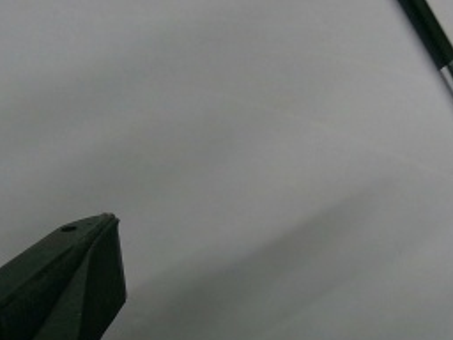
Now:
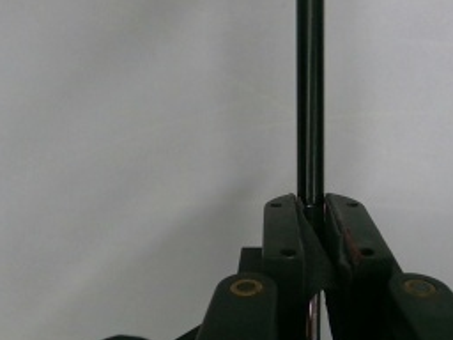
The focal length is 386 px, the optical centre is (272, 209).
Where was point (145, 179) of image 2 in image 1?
[196, 59]
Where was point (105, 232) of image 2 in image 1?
[138, 95]
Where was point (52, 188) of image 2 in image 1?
[99, 34]
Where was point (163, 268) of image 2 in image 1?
[185, 149]
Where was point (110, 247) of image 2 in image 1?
[138, 110]
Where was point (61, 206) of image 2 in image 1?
[102, 54]
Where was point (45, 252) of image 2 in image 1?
[67, 92]
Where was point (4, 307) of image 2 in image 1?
out of view
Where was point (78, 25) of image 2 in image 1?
out of view
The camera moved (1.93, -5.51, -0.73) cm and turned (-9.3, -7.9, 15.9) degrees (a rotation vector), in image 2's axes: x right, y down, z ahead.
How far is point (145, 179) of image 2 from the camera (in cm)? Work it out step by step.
Match in image 1: (196, 59)
Lens distortion: small
Without the rotation = (196, 59) rotated by (9.3, 7.9, -15.9) degrees = (197, 9)
Disparity in y = 9 − 179 = -170 px
Pixels from centre = 9 − 209 = -200 px
Depth = (focal length × move down − pixels from centre × move ahead) / disparity = (386 × (-5.51) − (-200) × (-0.73)) / (-170) = (-2126.86 − 146) / (-170) = -2272.86 / (-170) = 13.4 cm
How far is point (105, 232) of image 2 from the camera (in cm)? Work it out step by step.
Match in image 1: (138, 95)
Lens distortion: small
Without the rotation = (138, 95) rotated by (9.3, 7.9, -15.9) degrees = (155, 66)
Disparity in y = 66 − 232 = -166 px
Pixels from centre = 66 − 209 = -143 px
Depth = (focal length × move down − pixels from centre × move ahead) / disparity = (386 × (-5.51) − (-143) × (-0.73)) / (-166) = (-2126.86 − 104.39) / (-166) = -2231.25 / (-166) = 13.4 cm
